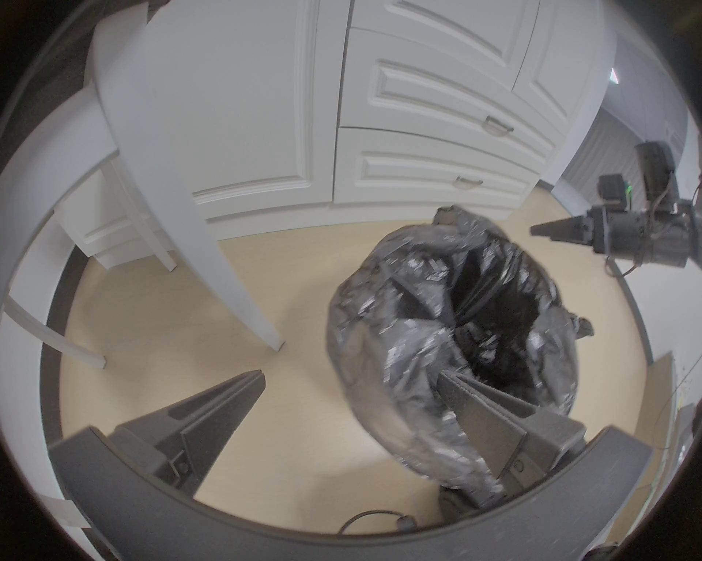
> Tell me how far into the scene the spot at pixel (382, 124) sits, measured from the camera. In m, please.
The spot at pixel (382, 124) sits about 0.303m away.
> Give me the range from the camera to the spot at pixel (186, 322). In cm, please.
Close to 32.4cm.
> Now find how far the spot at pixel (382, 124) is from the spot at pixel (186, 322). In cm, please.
About 57.6cm apart.
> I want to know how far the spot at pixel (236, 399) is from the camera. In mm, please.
It's about 64mm away.
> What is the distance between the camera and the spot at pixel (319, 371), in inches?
The camera is 12.4in from the spot at pixel (319, 371).
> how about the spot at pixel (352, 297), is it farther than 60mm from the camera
Yep
